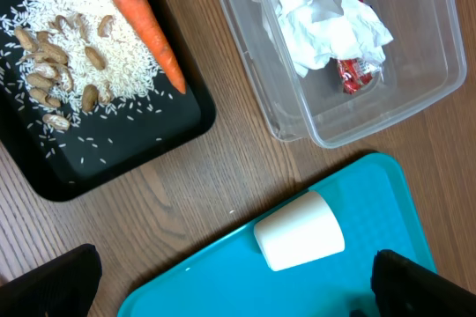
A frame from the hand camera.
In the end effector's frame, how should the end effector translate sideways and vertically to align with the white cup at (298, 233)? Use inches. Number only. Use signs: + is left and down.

[-2.7, 5.6]

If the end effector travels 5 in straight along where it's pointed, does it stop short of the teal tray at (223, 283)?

Yes

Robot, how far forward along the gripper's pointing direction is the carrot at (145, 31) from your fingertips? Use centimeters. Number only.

23.4

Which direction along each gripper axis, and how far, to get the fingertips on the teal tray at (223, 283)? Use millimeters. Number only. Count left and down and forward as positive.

[17, 227, 184]

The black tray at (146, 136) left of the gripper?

Yes

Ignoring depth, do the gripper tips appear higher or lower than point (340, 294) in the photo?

Higher

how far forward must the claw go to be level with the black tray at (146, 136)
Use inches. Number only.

8.8

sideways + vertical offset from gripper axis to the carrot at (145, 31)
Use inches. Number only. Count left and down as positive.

[3.5, -2.5]

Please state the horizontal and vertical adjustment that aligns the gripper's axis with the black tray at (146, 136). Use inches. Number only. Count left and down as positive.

[3.9, 1.8]

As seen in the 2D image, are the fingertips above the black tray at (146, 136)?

No

